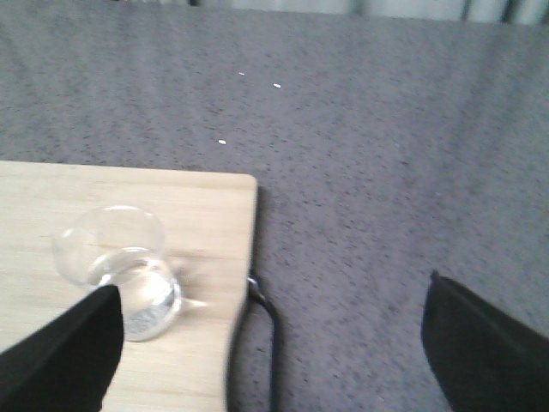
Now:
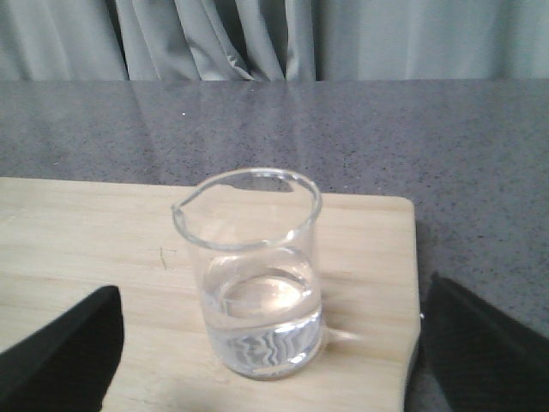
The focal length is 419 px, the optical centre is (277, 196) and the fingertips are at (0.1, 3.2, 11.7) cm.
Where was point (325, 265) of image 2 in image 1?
[185, 245]
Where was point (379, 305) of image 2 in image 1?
[220, 277]
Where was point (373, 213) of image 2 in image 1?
[224, 193]
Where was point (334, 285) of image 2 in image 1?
[191, 262]
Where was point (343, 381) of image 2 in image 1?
[192, 336]
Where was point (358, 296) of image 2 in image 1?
[207, 270]
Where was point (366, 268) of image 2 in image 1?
[214, 246]
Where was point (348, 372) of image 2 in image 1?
[196, 329]
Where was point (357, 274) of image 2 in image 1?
[207, 251]
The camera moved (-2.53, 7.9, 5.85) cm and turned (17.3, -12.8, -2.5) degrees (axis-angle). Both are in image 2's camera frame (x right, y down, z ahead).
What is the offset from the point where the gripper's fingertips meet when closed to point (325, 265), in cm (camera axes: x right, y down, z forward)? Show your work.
Same point in image 1: (185, 245)
Lens distortion: small
Corrected for the turn = (185, 245) rotated by (-17.3, 12.8, 2.5) degrees = (272, 377)
Shift in y = 377 - 265 = 112 px
Pixels from centre = 377 - 196 = 181 px
Depth = (focal length * move down - pixels from centre * move ahead) / shift = (419 * 7.9 - 181 * 5.85) / 112 = (3310.1 - 1058.85) / 112 = 2251.25 / 112 = 20.1 cm
Right of the camera = (x - centre x) * depth / focal length = (325 - 277) * 20.1 / 419 = 2.3 cm
Down from the camera = (y - centre y) * depth / focal length = (265 - 196) * 20.1 / 419 = 3.3 cm
From the fingertips = (right, down, depth) - fingertips = (2.3, 3.3, 20.1) - (0.1, 3.2, 11.7) = (2.2, 0.1, 8.4) cm
Would closing now pinch that exact spot? no
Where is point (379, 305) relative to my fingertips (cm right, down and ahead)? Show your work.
Same point in image 1: (220, 277)
Lens distortion: small
Corrected for the turn = (220, 277) rotated by (-17.3, 12.8, 2.5) degrees = (307, 420)
Shift in y = 420 - 305 = 115 px
Pixels from centre = 420 - 196 = 224 px
Depth = (focal length * move down - pixels from centre * move ahead) / shift = (419 * 7.9 - 224 * 5.85) / 115 = (3310.1 - 1310.4) / 115 = 1999.7 / 115 = 17.4 cm
Right of the camera = (x - centre x) * depth / focal length = (379 - 277) * 17.4 / 419 = 4.2 cm
Down from the camera = (y - centre y) * depth / focal length = (305 - 196) * 17.4 / 419 = 4.5 cm
From the fingertips = (right, down, depth) - fingertips = (4.2, 4.5, 17.4) - (0.1, 3.2, 11.7) = (4.1, 1.3, 5.7) cm
Would closing now pinch that exact spot? no
